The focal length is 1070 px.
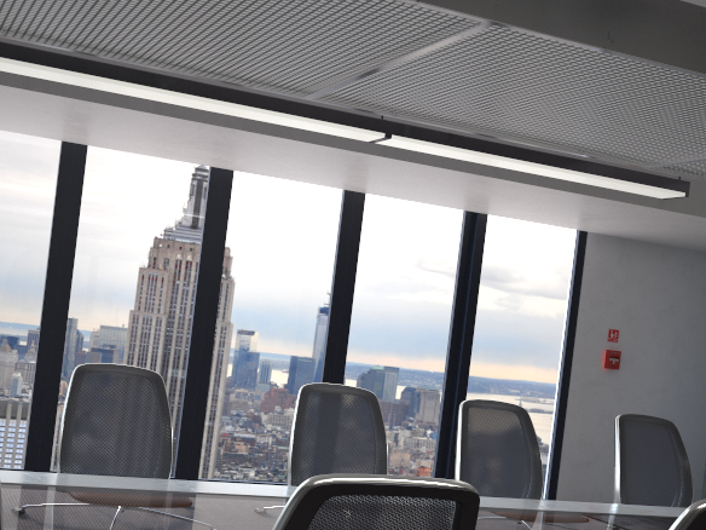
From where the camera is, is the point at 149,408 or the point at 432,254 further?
the point at 432,254

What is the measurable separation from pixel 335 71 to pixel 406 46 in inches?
18.9

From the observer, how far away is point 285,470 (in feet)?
28.3

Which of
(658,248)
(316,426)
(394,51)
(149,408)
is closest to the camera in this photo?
(394,51)

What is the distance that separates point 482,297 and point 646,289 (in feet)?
5.64

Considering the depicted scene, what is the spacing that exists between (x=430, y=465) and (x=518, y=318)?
1.50m

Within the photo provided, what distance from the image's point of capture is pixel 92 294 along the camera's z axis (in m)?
7.99

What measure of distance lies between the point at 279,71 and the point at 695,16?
1417mm

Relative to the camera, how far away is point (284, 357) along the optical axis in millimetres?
8630

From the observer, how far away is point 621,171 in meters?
6.28

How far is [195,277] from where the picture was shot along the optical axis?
27.3 ft

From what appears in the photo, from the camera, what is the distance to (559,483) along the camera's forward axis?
378 inches

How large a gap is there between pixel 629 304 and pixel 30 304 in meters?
5.34

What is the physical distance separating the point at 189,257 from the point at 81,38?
4.69m

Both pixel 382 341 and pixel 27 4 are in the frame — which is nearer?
pixel 27 4

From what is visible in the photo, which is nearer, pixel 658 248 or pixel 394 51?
pixel 394 51

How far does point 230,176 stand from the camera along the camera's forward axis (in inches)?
332

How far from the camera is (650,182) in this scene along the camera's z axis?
6.36 metres

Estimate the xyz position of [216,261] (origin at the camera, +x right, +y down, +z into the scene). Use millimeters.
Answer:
(-1067, -23, 8385)

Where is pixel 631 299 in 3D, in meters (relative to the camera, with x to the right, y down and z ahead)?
(2.55, 0.32, 9.94)

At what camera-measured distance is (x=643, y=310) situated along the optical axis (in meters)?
10.00

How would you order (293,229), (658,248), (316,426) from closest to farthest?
(316,426) → (293,229) → (658,248)

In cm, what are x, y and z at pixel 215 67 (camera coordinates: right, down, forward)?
(-50, -71, 390)
